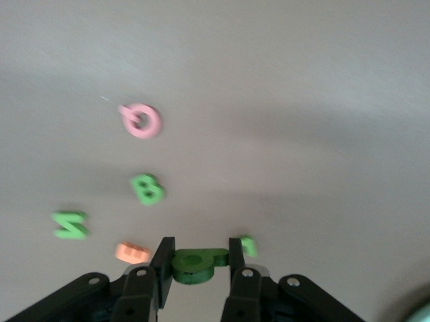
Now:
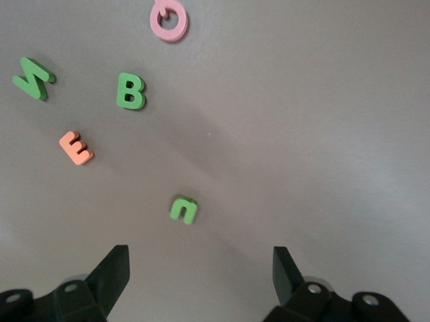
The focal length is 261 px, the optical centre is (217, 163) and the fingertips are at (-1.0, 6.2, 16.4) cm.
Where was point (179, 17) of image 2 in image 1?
[149, 115]
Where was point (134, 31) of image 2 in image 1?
[122, 144]
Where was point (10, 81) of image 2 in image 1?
[54, 237]
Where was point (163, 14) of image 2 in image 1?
[135, 119]
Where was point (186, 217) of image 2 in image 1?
[250, 252]
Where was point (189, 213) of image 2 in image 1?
[250, 248]
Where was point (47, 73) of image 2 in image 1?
[78, 215]
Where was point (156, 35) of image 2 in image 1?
[139, 137]
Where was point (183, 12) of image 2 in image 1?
[149, 109]
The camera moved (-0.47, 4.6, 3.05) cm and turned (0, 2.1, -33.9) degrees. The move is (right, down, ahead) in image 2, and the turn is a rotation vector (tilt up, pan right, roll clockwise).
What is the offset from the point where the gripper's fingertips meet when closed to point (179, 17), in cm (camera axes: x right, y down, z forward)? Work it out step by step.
Same point in image 1: (149, 115)
Lens distortion: small
With the camera's turn undone = (149, 115) rotated by (0, -2.1, 33.9) degrees = (178, 82)
Disparity in y = 82 − 17 = 65 px
Pixels from centre = 82 − 163 = -81 px
Depth = (focal length × move down − pixels from centre × move ahead) / disparity = (261 × 4.6 − (-81) × 3.05) / 65 = (1200.6 − (-247.05)) / 65 = 1447.65 / 65 = 22.3 cm
Right of the camera = (x − centre x) × depth / focal length = (179 − 217) × 22.3 / 261 = -3.2 cm
Down from the camera = (y − centre y) × depth / focal length = (17 − 163) × 22.3 / 261 = -12.5 cm
Offset = (right, down, depth) − fingertips = (-3.2, -12.5, 22.3) − (-1.0, 6.2, 16.4) = (-2.2, -18.7, 5.9) cm
Between the fingers? no
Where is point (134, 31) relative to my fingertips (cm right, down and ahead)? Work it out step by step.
Same point in image 1: (122, 144)
Lens distortion: small
With the camera's turn undone = (122, 144) rotated by (0, -2.1, 33.9) degrees = (139, 91)
Disparity in y = 91 − 31 = 60 px
Pixels from centre = 91 − 163 = -72 px
Depth = (focal length × move down − pixels from centre × move ahead) / disparity = (261 × 4.6 − (-72) × 3.05) / 60 = (1200.6 − (-219.6)) / 60 = 1420.2 / 60 = 23.7 cm
Right of the camera = (x − centre x) × depth / focal length = (134 − 217) × 23.7 / 261 = -7.5 cm
Down from the camera = (y − centre y) × depth / focal length = (31 − 163) × 23.7 / 261 = -12.0 cm
Offset = (right, down, depth) − fingertips = (-7.5, -12.0, 23.7) − (-1.0, 6.2, 16.4) = (-6.5, -18.2, 7.3) cm
Between the fingers? no
